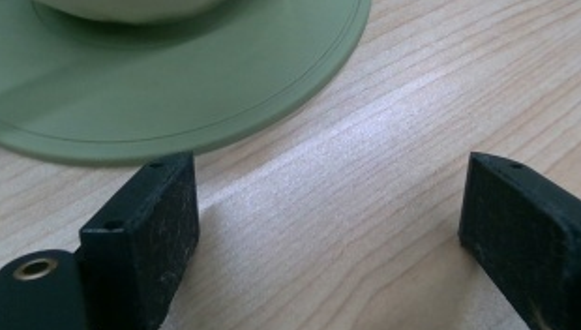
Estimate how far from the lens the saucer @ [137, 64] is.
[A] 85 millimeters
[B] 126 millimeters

B

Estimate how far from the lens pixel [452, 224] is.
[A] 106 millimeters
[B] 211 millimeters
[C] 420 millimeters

A

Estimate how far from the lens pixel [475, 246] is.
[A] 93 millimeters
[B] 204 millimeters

A

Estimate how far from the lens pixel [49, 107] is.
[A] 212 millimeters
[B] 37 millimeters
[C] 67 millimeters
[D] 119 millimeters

D

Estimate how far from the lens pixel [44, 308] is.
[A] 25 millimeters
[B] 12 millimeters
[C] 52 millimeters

C

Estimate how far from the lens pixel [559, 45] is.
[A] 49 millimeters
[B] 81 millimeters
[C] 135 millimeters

C

